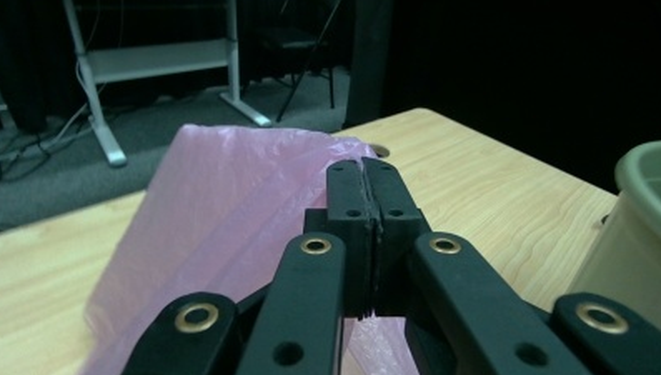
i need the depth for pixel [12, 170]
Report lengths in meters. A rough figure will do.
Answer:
1.49 m
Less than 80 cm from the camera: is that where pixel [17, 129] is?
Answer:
no
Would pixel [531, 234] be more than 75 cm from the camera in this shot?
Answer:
no
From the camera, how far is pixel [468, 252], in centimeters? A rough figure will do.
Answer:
7 cm
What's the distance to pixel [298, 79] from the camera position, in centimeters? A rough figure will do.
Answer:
212 cm
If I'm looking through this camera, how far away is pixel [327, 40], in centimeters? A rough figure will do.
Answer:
208 cm
